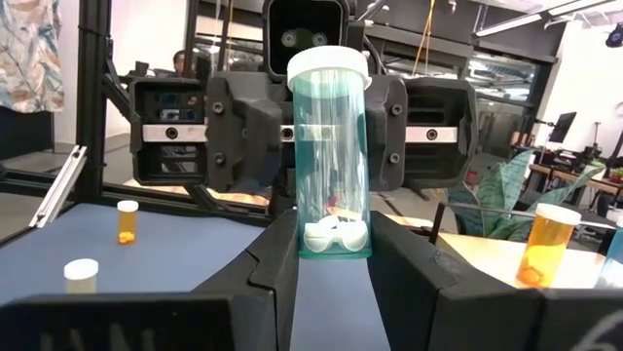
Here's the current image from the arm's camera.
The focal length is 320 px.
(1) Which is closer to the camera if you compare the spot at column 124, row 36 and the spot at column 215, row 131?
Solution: the spot at column 215, row 131
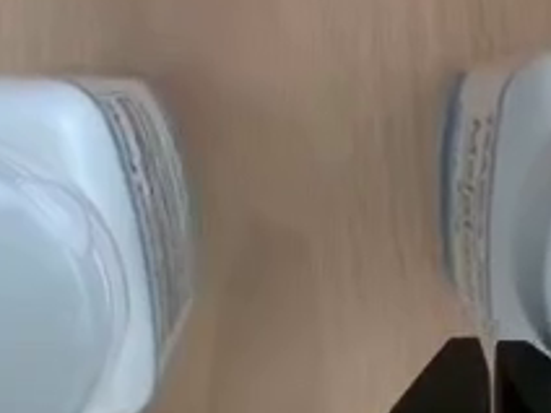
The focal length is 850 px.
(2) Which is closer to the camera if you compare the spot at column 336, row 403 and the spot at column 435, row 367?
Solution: the spot at column 435, row 367
